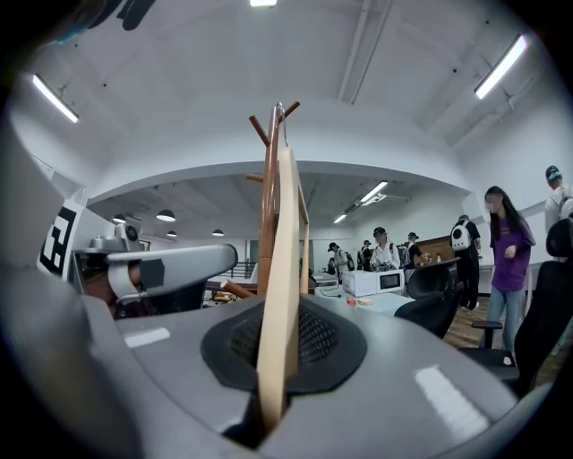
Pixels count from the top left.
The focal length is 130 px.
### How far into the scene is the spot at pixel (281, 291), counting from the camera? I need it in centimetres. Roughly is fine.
8

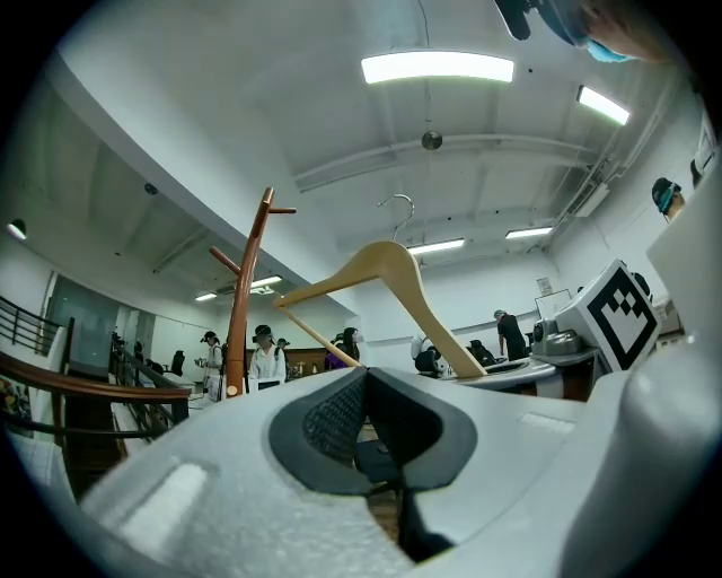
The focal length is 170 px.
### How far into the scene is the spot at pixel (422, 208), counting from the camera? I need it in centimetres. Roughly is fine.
274

